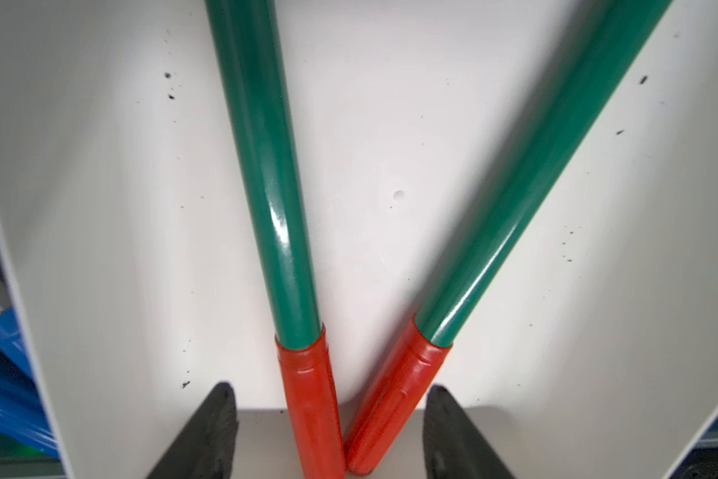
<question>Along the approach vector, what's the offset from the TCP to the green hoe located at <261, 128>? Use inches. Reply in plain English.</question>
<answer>Counting only the direction the gripper points, the green hoe located at <261, 128> is ahead of the jaw tips by 2.3 inches.</answer>
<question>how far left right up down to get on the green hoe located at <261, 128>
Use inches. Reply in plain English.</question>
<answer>Centering the claw on the green hoe located at <261, 128> means moving it 0.9 inches to the left and 1.9 inches up.</answer>
